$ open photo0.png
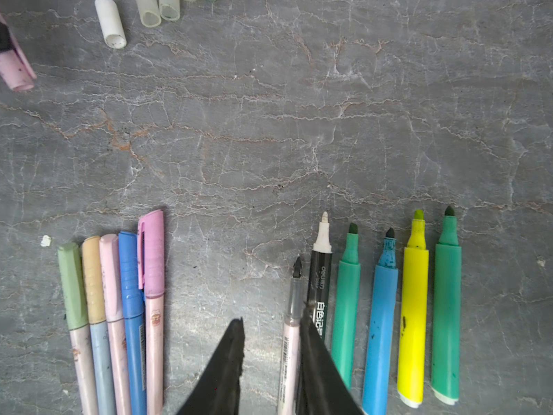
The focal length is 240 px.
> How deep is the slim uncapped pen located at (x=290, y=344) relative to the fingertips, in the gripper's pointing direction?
Roughly 1.6in ahead of the tips.
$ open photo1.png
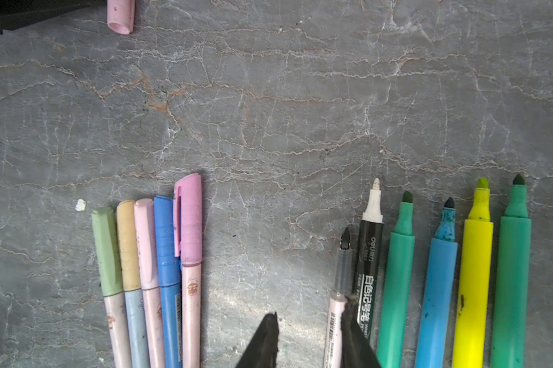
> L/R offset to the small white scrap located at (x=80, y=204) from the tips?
It comes to 6.7in to the left.
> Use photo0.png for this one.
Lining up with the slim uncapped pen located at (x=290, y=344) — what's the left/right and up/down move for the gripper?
0.6in to the right and 2.7in down, then it's aligned.
